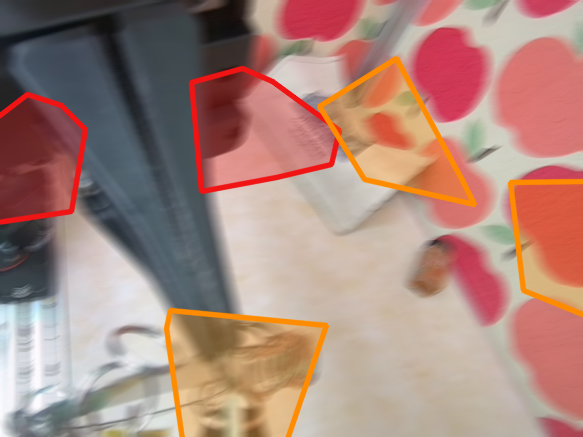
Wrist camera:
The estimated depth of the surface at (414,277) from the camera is 68.1 cm.
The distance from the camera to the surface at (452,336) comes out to 66.2 cm.
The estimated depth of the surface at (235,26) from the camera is 11.9 cm.
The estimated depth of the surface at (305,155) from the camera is 71.1 cm.
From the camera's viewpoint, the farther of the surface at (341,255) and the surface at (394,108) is the surface at (394,108).
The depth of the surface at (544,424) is 66.1 cm.
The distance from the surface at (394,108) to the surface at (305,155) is 29.9 cm.
